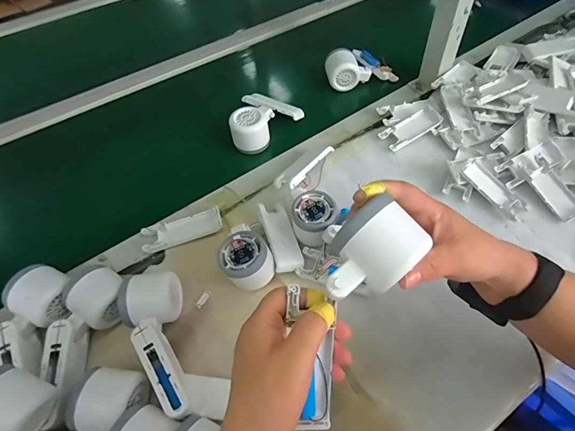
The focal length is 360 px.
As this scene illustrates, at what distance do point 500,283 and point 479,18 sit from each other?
0.742m

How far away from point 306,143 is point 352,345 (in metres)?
0.323

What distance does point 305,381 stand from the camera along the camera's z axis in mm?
232

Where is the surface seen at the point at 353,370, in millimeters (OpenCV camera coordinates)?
(74, 171, 399)

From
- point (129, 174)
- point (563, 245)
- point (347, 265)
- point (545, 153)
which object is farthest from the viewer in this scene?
point (129, 174)

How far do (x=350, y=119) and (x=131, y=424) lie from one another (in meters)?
0.507

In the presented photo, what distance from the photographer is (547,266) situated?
302 millimetres

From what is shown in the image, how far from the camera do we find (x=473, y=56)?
2.219 ft

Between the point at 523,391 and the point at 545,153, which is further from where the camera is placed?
the point at 545,153

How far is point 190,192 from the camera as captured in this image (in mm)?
679

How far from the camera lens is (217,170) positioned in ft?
2.252

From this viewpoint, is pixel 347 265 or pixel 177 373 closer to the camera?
pixel 347 265

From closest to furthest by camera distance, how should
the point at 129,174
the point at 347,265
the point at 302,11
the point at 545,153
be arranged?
1. the point at 347,265
2. the point at 545,153
3. the point at 129,174
4. the point at 302,11

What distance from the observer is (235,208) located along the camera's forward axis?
0.528 m

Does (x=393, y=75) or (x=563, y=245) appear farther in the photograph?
(x=393, y=75)

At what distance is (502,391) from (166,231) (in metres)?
0.448

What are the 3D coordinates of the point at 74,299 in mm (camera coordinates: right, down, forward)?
(-234, 93, 427)

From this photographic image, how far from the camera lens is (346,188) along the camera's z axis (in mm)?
535

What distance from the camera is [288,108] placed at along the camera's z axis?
612mm

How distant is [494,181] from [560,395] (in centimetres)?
28.4

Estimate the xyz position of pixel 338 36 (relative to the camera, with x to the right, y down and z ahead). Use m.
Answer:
(0.116, -0.401, 0.809)

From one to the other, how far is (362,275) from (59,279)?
37.1 centimetres

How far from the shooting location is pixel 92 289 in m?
0.435
